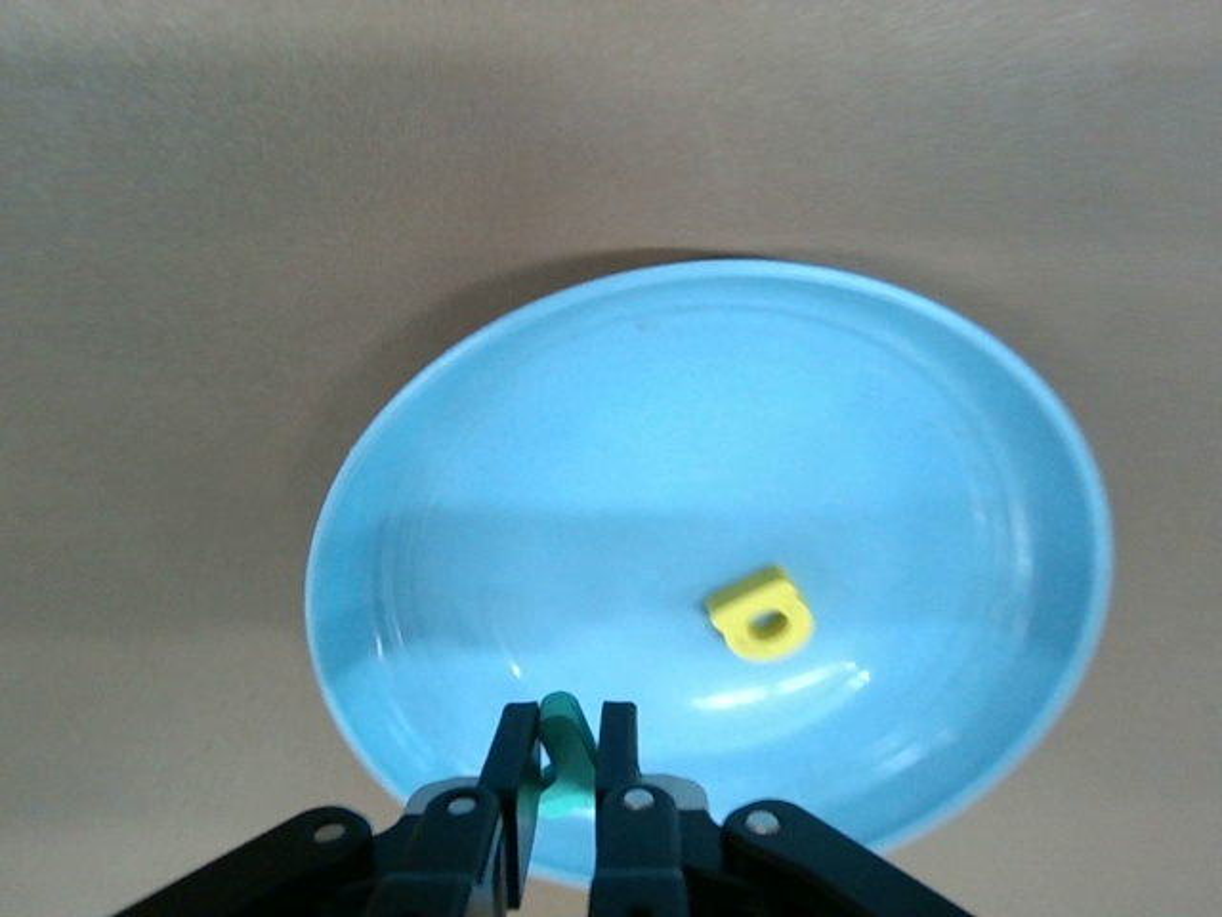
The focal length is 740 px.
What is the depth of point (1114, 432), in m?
0.19
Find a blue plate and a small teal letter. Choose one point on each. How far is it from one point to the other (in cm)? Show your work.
Blue plate: at (575, 495), depth: about 18.8 cm
Small teal letter: at (562, 751), depth: about 15.1 cm
Gap across the image: about 5.1 cm
Depth gap = 18.8 - 15.1 = 3.7 cm
Total distance = sqrt(gap across the image^2 + depth gap^2) = sqrt(5.1^2 + 3.7^2) = 6.3 cm
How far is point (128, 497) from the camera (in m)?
0.19
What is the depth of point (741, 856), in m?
0.10
